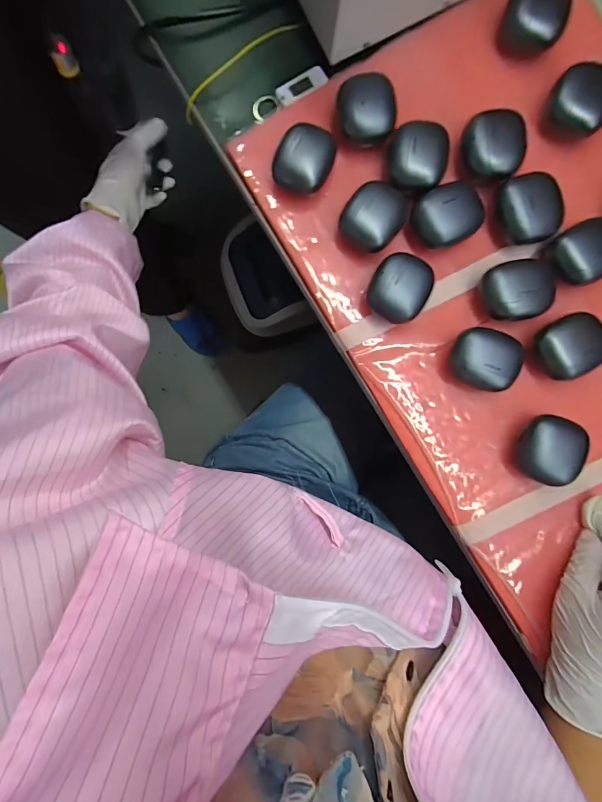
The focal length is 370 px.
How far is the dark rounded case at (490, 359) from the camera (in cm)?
31.8
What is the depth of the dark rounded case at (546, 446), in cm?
31.5
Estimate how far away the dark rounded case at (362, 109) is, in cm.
32.2
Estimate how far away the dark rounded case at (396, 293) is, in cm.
32.2
